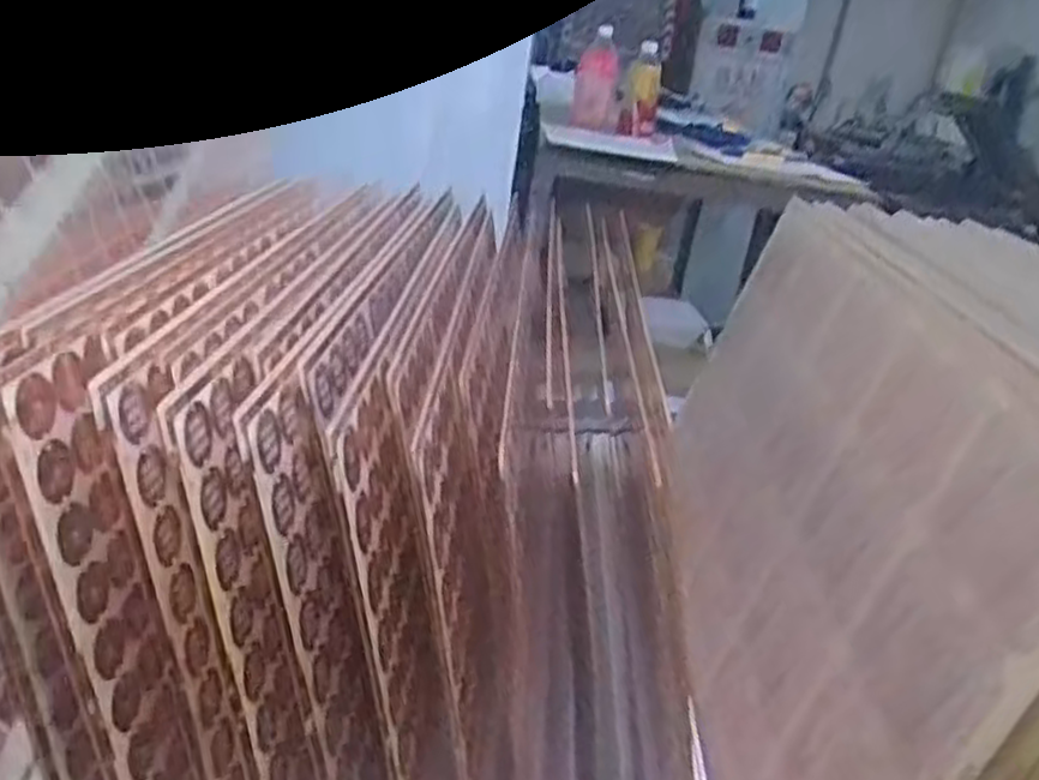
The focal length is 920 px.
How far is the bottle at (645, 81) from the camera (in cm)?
178.5
